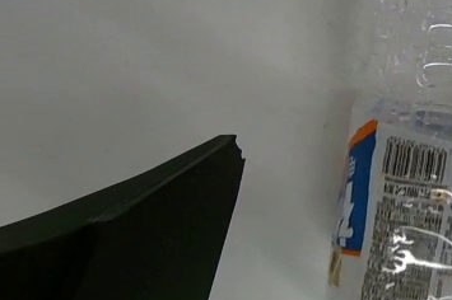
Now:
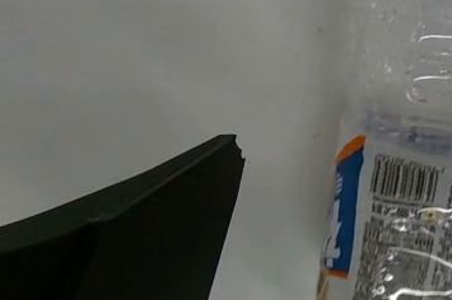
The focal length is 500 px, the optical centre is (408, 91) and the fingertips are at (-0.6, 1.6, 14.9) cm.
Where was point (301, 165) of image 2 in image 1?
[311, 154]
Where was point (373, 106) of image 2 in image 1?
[384, 92]
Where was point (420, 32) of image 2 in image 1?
[430, 21]
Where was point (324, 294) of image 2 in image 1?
[336, 272]
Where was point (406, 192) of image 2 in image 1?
[416, 173]
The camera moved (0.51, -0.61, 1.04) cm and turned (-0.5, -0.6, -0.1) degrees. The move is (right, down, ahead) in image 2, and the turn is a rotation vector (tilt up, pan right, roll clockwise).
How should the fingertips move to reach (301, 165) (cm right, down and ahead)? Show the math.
In image 1: (311, 154)
Lens distortion: small
With the camera's turn undone = (311, 154) rotated by (0.5, 0.6, 0.1) degrees = (316, 149)
Shift in y = 149 - 165 = -16 px
Pixels from centre = 149 - 91 = 58 px
Depth = (focal length × move down - pixels from centre × move ahead) / shift = (500 × (-0.61) - 58 × 1.04) / (-16) = (-305 - 60.32) / (-16) = -365.32 / (-16) = 22.8 cm
Right of the camera = (x - centre x) × depth / focal length = (301 - 408) × 22.8 / 500 = -4.9 cm
Down from the camera = (y - centre y) × depth / focal length = (165 - 91) × 22.8 / 500 = 3.4 cm
Offset = (right, down, depth) - fingertips = (-4.9, 3.4, 22.8) - (-0.6, 1.6, 14.9) = (-4.3, 1.8, 7.9) cm
Between the fingers? no
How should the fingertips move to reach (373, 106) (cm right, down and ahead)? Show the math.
In image 1: (384, 92)
Lens distortion: too large to triangulate
Estimated depth ≈ 21.8 cm
Right of the camera = (x - centre x) × depth / focal length = (373 - 408) × 21.8 / 500 = -1.5 cm
Down from the camera = (y - centre y) × depth / focal length = (106 - 91) × 21.8 / 500 = 0.7 cm
Offset = (right, down, depth) - fingertips = (-1.5, 0.7, 21.8) - (-0.6, 1.6, 14.9) = (-0.9, -0.9, 6.9) cm
Between the fingers? no
